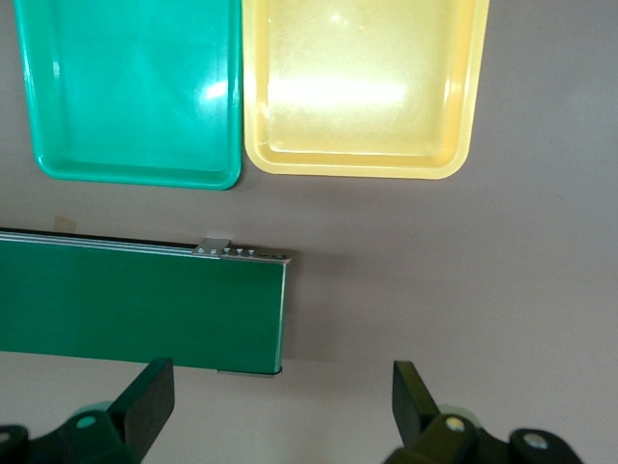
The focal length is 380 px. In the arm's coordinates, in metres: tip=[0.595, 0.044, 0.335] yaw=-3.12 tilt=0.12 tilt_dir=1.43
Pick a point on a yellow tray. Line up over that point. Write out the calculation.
Yellow tray: at (361, 86)
Where the gripper would land: (305, 219)
Offset right in the picture ≈ 0.071 m
Offset up in the picture ≈ 0.164 m
Picture right, in the arm's axes = (cos(yaw), sin(yaw)) = (cos(-3.12), sin(-3.12)) = (-1.000, -0.022)
Picture up, in the arm's axes = (-sin(yaw), cos(yaw)) = (0.022, -1.000)
Move = offset right · picture right + offset up · picture up = 0.071 · (-1.000, -0.022) + 0.164 · (0.022, -1.000) = (-0.067, -0.166) m
Target = tip + move = (0.595, 0.044) + (-0.067, -0.166) = (0.528, -0.122) m
Distance to move = √((-0.067)² + (-0.166)²) = 0.179 m
Lined up to begin with (within 0.02 m)? 0.179 ≥ 0.02, so no
